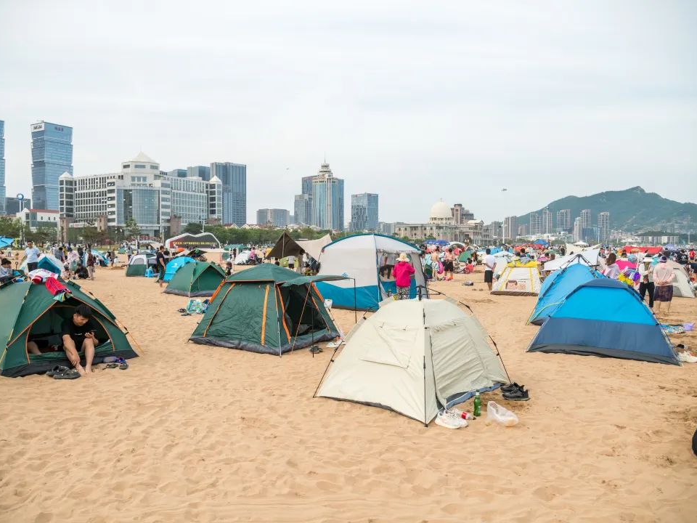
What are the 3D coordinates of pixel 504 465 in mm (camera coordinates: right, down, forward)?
(1621, 2115, 4976)

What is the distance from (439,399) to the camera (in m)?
6.20

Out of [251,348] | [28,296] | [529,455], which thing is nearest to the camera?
[529,455]

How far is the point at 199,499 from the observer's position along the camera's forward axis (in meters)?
4.25

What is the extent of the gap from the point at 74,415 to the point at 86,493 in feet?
6.70

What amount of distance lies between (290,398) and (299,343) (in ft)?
9.16

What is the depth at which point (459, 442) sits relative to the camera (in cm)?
546

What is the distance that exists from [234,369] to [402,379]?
131 inches

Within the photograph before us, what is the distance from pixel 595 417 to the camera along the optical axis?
628cm

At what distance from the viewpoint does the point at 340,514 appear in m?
4.08

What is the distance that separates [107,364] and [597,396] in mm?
7882

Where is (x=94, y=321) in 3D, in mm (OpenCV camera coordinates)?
(-4541, 1076, 8427)

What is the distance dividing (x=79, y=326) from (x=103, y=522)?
16.3 ft

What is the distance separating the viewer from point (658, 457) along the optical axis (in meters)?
5.16

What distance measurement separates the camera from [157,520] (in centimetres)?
392

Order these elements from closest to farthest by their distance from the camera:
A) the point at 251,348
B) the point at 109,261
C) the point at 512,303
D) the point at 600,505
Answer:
the point at 600,505, the point at 251,348, the point at 512,303, the point at 109,261

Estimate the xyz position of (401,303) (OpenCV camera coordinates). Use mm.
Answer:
(764, 621, 6947)

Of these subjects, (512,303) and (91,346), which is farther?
(512,303)

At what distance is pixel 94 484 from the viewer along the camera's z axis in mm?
4425

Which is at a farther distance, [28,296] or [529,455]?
[28,296]

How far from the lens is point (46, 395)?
6612mm

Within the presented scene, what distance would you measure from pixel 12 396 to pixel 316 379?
169 inches

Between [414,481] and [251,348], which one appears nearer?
[414,481]
